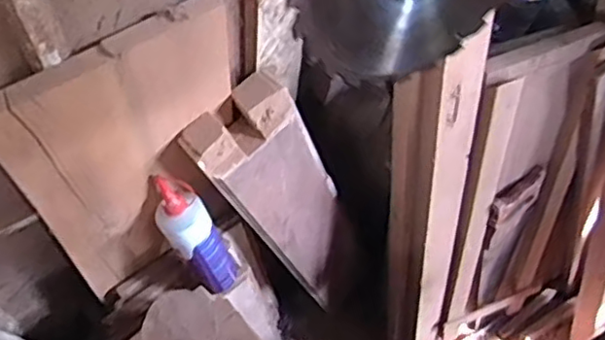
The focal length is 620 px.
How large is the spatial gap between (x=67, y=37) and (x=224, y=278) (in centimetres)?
47.2

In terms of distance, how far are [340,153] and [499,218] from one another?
30.0 centimetres

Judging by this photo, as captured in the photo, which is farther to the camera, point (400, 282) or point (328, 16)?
point (400, 282)

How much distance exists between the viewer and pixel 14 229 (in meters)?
0.787

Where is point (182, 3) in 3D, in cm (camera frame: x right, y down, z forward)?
(-12.3, -17.0, 63.4)

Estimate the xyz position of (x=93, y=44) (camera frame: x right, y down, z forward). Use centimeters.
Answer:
(-20.2, -12.2, 60.3)

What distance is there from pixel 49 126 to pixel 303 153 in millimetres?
366

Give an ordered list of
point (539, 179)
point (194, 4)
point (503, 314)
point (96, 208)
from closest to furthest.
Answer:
point (194, 4) < point (96, 208) < point (539, 179) < point (503, 314)

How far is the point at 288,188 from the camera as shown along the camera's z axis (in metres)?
0.920

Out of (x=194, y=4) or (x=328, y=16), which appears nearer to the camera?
(x=328, y=16)

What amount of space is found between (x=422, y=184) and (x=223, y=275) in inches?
13.24

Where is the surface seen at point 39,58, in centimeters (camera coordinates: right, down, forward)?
(-24.7, -10.4, 58.3)

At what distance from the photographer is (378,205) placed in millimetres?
1216

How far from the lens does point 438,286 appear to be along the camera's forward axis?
3.916ft

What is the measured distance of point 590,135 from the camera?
3.241 feet

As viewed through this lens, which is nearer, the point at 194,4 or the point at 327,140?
the point at 194,4

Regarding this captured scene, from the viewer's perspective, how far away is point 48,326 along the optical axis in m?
1.062

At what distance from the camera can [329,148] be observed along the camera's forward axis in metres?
1.101

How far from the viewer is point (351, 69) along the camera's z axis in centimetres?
41.6

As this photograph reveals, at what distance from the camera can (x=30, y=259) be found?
0.878 metres

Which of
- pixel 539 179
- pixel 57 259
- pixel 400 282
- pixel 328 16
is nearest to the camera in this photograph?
pixel 328 16

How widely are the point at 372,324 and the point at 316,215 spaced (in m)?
0.588

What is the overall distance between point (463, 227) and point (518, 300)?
0.438 m
